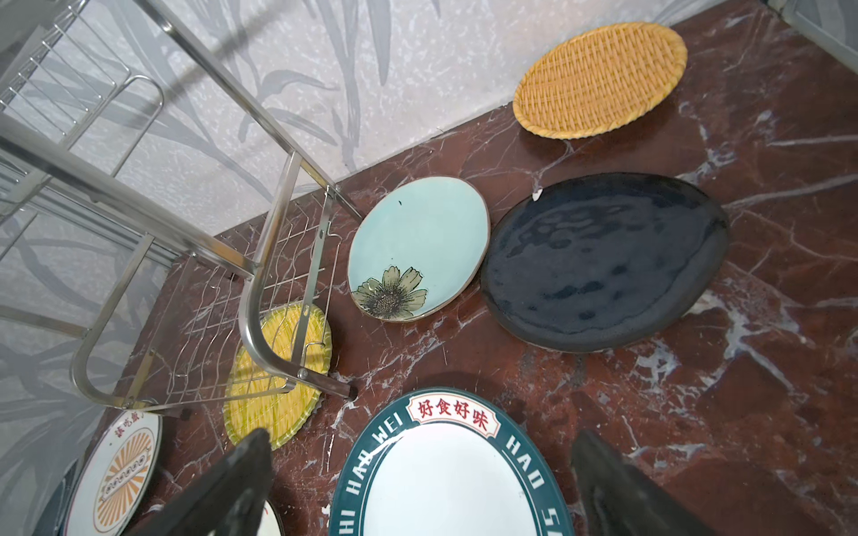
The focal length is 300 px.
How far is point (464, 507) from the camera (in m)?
0.242
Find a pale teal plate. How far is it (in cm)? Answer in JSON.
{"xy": [421, 239], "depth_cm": 39.6}
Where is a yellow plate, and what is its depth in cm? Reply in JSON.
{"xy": [603, 79], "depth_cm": 37.2}
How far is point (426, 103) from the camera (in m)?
0.489
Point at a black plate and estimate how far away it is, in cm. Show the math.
Location: (606, 255)
Edges: (591, 175), (620, 345)
Span in the image = √((620 − 591)² + (345 − 175)²) = 172 px
Actual span ≈ 16.5 cm
Distance from the camera = focal length × actual span / span in the image = 300 × 16.5 / 172 = 28.8 cm
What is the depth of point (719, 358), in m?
0.218
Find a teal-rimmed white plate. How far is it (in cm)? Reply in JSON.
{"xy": [445, 470], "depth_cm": 26.0}
